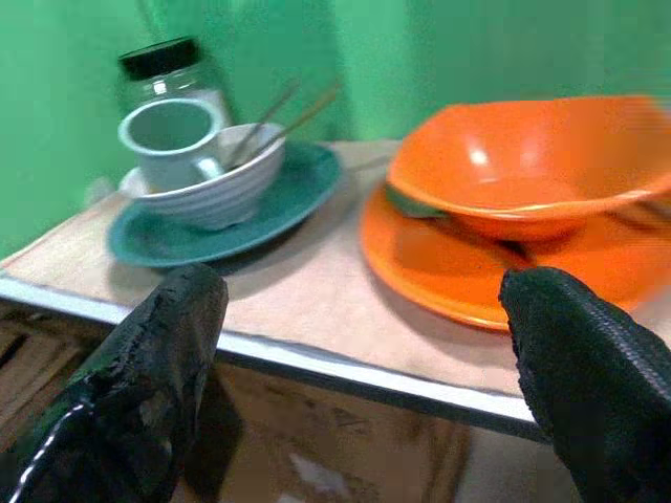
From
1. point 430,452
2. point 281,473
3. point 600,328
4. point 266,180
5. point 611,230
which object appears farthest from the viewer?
point 281,473

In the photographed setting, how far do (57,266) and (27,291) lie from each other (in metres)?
0.033

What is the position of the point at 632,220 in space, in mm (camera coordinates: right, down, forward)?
(188, -17, 268)

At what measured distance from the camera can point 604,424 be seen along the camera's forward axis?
65 mm

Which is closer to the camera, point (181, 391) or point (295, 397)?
point (181, 391)

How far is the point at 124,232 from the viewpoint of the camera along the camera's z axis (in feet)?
1.260

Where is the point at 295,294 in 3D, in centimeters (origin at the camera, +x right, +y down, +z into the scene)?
(-2.8, 3.3, 29.6)

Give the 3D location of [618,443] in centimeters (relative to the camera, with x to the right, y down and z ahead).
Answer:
(4.2, 2.9, 6.3)

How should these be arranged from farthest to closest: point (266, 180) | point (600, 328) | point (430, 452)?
point (430, 452)
point (266, 180)
point (600, 328)

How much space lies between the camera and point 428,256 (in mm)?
290

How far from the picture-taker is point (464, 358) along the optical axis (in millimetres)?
225

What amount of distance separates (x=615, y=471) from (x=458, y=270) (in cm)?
21.4

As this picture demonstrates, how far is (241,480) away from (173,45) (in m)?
0.802

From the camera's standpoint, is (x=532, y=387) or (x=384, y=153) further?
(x=384, y=153)

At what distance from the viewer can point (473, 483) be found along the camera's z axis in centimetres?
80.0

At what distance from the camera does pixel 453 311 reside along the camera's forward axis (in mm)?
235

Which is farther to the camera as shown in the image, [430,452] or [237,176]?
[430,452]

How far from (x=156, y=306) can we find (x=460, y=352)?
189 millimetres

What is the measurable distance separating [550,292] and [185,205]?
305 millimetres

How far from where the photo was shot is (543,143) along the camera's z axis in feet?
1.109

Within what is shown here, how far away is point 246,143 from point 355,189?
0.381 feet

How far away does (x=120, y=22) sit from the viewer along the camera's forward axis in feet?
1.696

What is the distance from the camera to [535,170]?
13.34 inches
